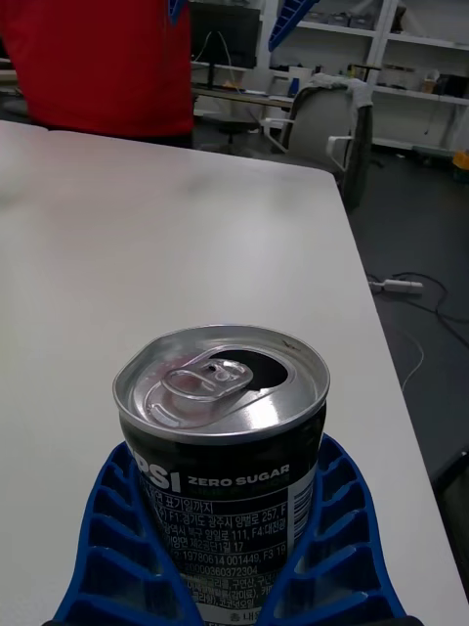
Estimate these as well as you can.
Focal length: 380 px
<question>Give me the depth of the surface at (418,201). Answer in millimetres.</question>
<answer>It's roughly 3632 mm from the lens.</answer>
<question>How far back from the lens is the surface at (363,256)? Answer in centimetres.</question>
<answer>I'd estimate 249.0 cm.</answer>
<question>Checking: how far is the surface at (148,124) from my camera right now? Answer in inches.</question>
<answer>It's roughly 33.6 in from the lens.</answer>
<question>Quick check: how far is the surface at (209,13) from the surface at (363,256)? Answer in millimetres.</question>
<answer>I get 2054 mm.</answer>
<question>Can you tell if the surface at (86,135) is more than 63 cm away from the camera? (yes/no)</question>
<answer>Yes.</answer>
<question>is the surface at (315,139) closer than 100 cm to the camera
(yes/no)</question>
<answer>No.</answer>
